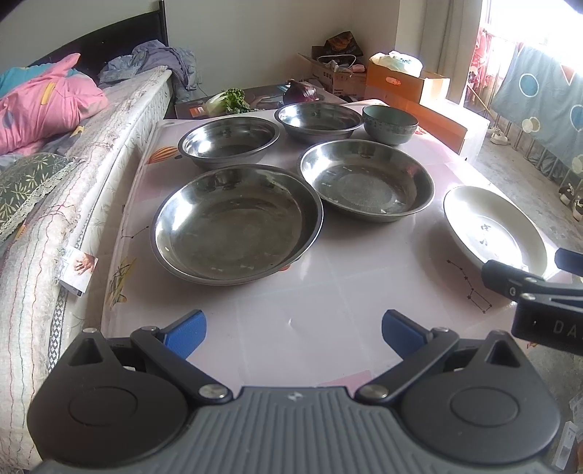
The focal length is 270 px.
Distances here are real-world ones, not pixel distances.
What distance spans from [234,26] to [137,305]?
1.912m

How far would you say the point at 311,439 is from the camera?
4.5 cm

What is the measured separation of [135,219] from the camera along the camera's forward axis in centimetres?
34.0

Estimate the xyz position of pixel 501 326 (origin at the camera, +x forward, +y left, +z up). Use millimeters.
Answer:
(233, -235, -88)

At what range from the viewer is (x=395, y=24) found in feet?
3.651

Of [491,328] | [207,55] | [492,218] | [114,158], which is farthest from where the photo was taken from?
[207,55]

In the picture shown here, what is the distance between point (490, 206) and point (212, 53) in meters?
1.888

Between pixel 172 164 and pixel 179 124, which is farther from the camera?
pixel 179 124

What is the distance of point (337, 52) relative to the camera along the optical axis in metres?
1.506

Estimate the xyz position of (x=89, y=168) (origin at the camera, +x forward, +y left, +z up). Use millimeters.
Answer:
(359, 356, 139)

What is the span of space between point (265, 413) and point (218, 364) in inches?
7.30

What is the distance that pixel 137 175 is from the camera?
44.7 cm

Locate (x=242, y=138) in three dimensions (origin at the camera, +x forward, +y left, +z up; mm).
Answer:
(450, 92, 196)

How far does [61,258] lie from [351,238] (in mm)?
360

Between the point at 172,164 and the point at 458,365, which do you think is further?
the point at 172,164

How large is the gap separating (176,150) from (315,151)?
274 millimetres

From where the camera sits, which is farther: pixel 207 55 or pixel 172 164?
pixel 207 55

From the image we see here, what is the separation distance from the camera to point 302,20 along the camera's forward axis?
4.641ft

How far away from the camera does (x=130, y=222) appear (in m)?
0.338

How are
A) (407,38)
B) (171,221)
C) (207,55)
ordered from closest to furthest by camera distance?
1. (171,221)
2. (407,38)
3. (207,55)

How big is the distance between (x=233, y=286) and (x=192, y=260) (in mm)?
57

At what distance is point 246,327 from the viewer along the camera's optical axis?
24.1 cm

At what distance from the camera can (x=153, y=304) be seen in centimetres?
25.2
